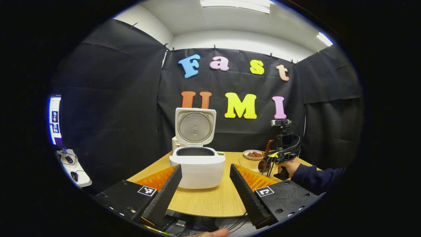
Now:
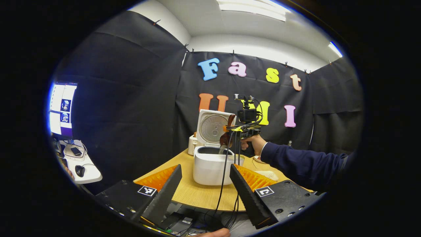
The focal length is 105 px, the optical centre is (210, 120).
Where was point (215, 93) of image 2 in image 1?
[198, 90]
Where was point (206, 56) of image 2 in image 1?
[186, 53]
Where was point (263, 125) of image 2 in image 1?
[251, 119]
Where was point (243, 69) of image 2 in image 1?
[225, 63]
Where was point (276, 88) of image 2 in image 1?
[262, 79]
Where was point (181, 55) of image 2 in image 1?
[160, 55]
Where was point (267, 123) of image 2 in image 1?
[255, 116]
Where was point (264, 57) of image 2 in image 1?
[247, 50]
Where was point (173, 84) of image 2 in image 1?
[154, 84]
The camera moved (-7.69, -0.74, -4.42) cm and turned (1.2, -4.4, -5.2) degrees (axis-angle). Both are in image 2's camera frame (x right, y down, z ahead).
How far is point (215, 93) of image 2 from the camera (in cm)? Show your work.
In image 1: (198, 90)
Lens distortion: too large to triangulate
Depth ≈ 110.6 cm
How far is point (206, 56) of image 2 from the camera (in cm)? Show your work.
In image 1: (186, 53)
Lens distortion: too large to triangulate
Depth ≈ 113.7 cm
